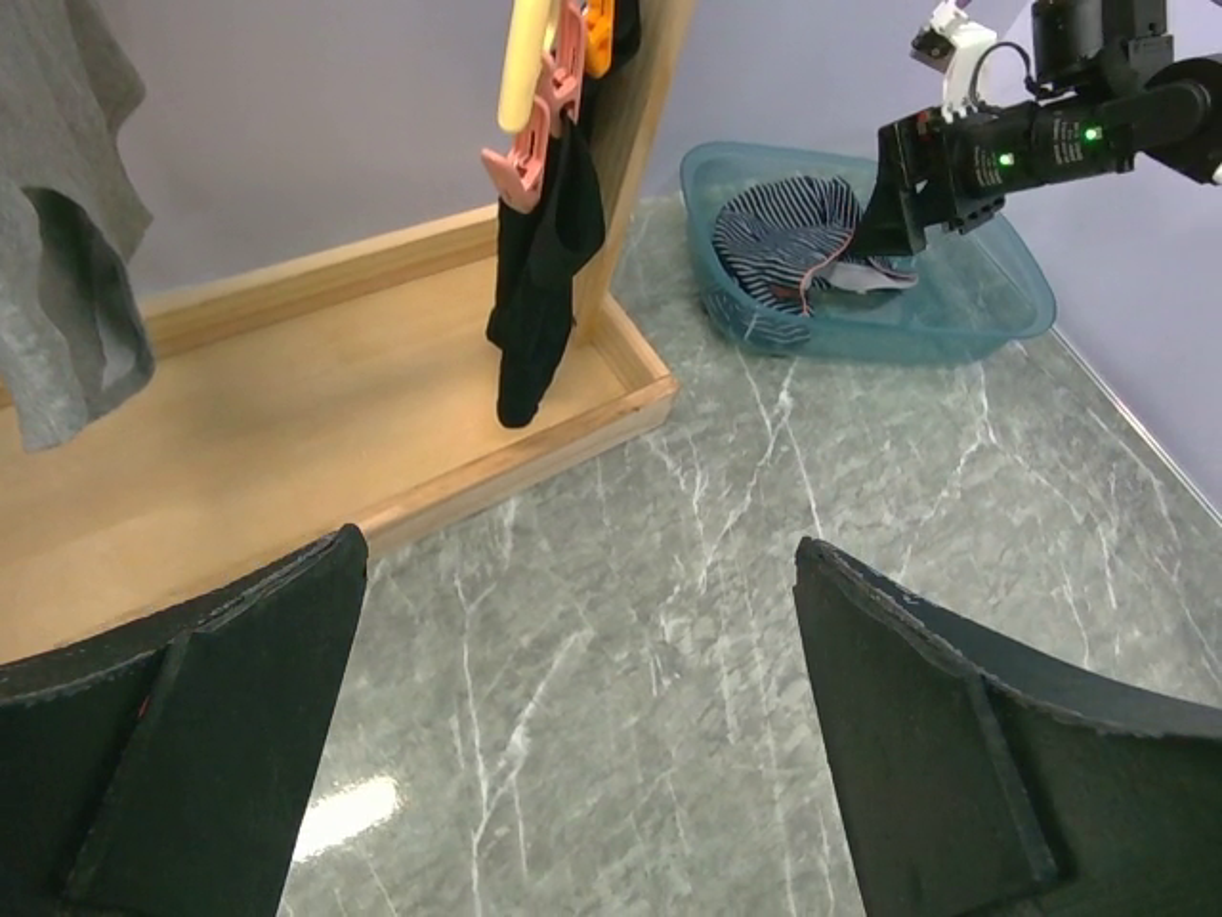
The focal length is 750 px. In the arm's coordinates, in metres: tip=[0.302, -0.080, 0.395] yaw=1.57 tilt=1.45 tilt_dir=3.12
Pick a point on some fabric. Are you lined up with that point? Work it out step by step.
Fabric: at (73, 218)
Spot straight below the gripper: (473, 812)
Error right in the image: about -0.194 m
Error up in the image: about 0.172 m
Image right, in the arm's axes = (cos(yaw), sin(yaw)) = (cos(1.57), sin(1.57)) = (0.001, 1.000)
Image up, in the arm's axes = (-sin(yaw), cos(yaw)) = (-1.000, 0.001)
Move = error right * image right + error up * image up = -0.194 * (0.001, 1.000) + 0.172 * (-1.000, 0.001) = (-0.172, -0.194) m
Goal = tip + move = (0.302, -0.080) + (-0.172, -0.194) = (0.130, -0.274) m
Length of the move = sqrt((-0.172)^2 + (-0.194)^2) = 0.259 m
Lined up (within 0.02 m)? 0.259 >= 0.02, so no
